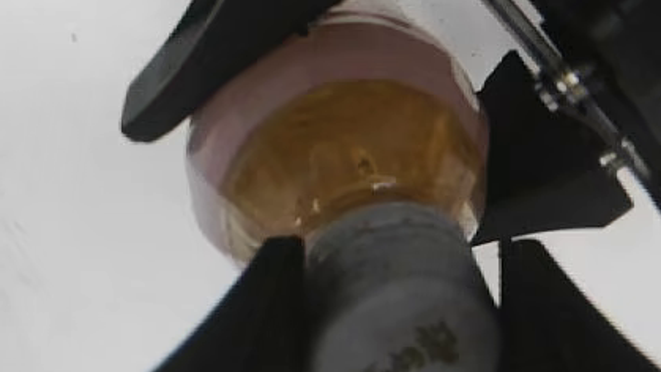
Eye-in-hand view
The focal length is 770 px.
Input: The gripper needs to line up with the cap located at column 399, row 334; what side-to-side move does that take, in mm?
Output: 1 mm left, roughly.
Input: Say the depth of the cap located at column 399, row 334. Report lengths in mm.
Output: Roughly 106 mm.
